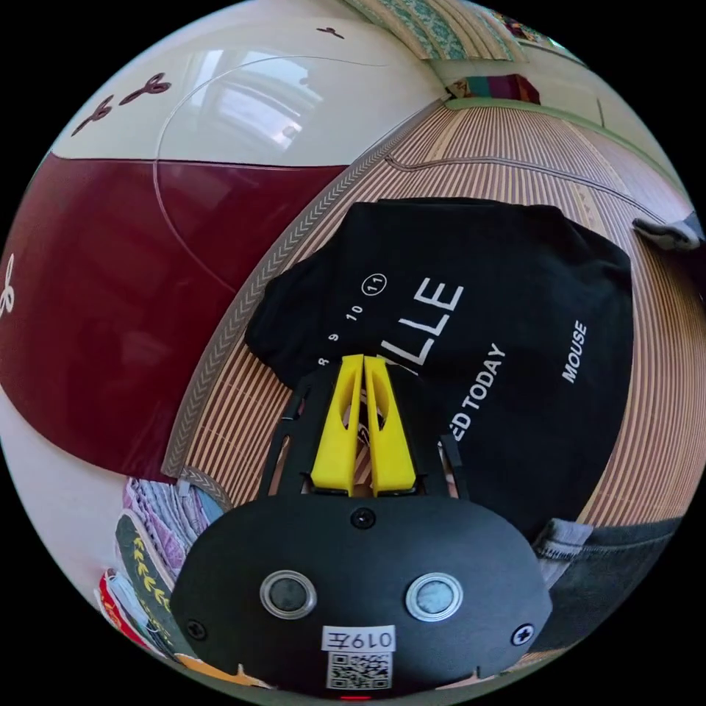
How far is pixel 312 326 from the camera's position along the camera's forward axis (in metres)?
0.312

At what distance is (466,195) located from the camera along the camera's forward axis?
0.344 metres

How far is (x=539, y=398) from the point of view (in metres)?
0.175

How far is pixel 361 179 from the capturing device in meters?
0.416

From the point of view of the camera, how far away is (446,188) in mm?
380

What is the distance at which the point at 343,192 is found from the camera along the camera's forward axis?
0.403 metres
